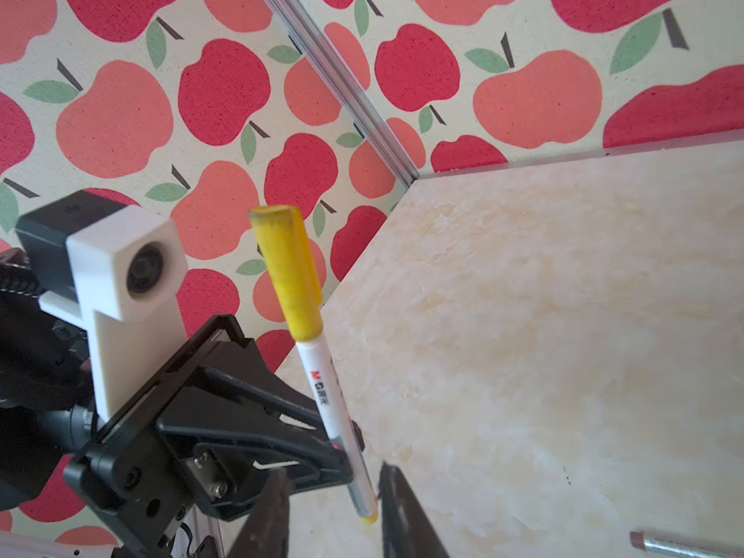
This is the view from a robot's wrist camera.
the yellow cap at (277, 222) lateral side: Left
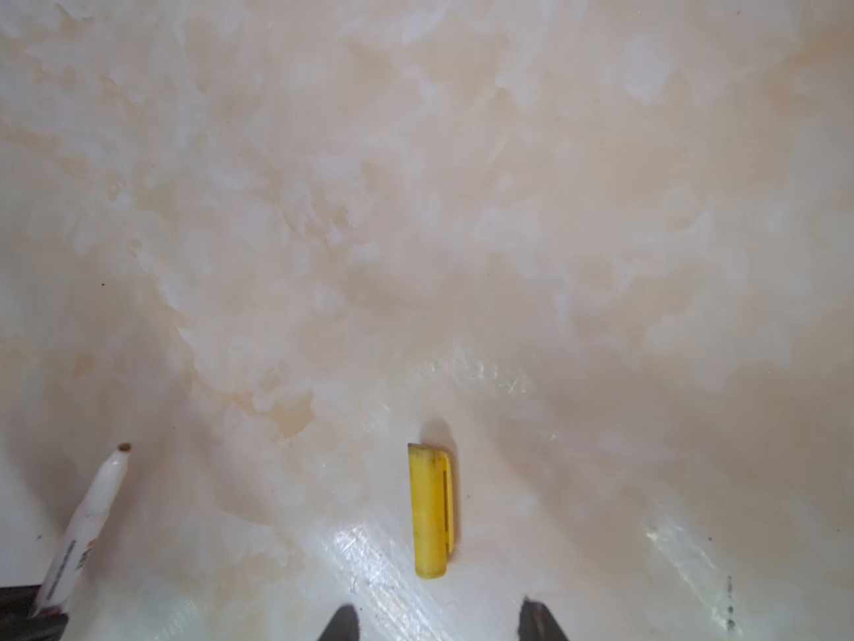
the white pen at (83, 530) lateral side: Left
